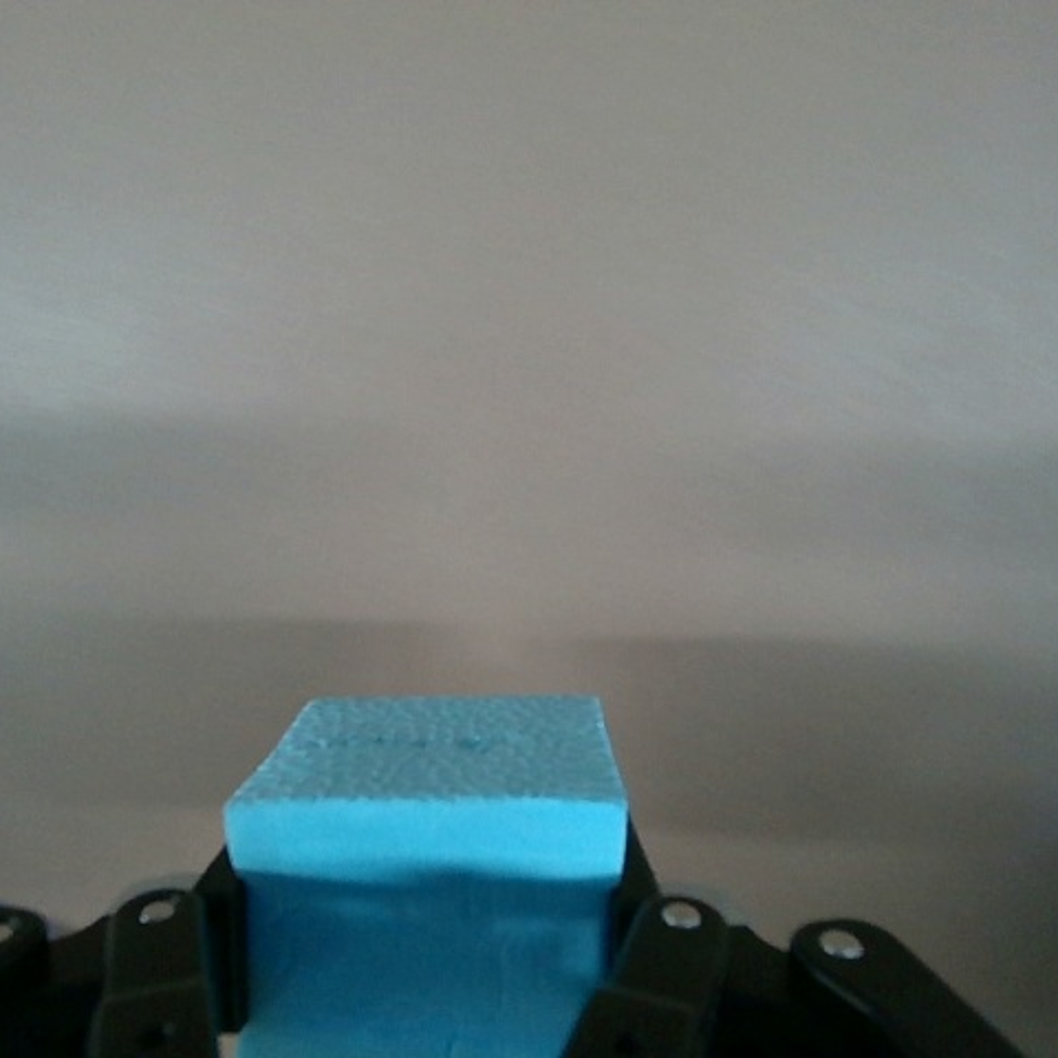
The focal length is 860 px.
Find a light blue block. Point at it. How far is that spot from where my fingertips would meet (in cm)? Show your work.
Where the fingertips would meet: at (442, 861), depth ≈ 16.4 cm
Light blue block: at (428, 847), depth ≈ 12.4 cm
Forward = object depth - fingertip depth = 12.4 - 16.4 = -4.0 cm
Right of the fingertips ≈ 0.0 cm
Down from the fingertips ≈ -1.7 cm
Total distance = √(forward² + right² + down²) = √((-4.0)² + 0.0² + (-1.7)²) = 4.3 cm
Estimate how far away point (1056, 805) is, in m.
0.273
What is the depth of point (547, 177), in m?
0.251
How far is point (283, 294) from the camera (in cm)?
25.9
